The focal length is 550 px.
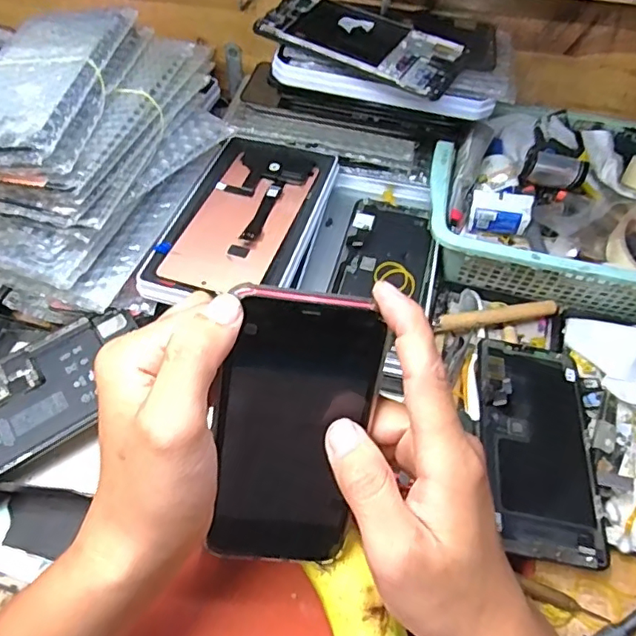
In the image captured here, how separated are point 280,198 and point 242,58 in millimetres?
180

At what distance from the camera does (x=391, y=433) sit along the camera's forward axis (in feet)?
0.892

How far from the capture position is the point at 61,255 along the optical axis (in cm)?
36.0

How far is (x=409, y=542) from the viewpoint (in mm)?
228

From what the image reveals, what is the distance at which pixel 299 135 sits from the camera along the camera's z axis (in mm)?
477

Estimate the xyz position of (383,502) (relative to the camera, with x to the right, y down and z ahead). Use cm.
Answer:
(2.8, 7.8, 23.3)

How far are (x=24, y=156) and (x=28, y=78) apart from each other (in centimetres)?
7.4

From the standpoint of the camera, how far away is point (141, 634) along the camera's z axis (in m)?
0.309

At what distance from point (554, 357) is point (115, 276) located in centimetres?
32.0

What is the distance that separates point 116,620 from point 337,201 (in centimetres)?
35.0

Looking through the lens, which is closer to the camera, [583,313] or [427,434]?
[427,434]

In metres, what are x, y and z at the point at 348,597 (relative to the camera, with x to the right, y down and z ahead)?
(0.016, 0.149, 0.295)

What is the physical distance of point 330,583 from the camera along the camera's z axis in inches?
11.89

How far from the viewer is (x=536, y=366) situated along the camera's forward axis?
398 millimetres

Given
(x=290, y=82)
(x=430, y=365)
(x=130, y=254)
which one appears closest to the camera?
(x=430, y=365)

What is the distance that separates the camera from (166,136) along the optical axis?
413 millimetres

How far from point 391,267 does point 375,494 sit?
231 mm

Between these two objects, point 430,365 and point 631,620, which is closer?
point 430,365

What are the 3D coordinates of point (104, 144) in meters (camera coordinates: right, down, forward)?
(-0.135, -0.110, 0.350)

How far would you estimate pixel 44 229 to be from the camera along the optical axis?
0.359m

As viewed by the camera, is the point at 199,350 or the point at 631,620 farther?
the point at 631,620

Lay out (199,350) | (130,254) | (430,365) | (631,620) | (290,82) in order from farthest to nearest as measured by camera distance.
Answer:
(290,82) → (130,254) → (631,620) → (430,365) → (199,350)

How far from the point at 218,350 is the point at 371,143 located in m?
0.307
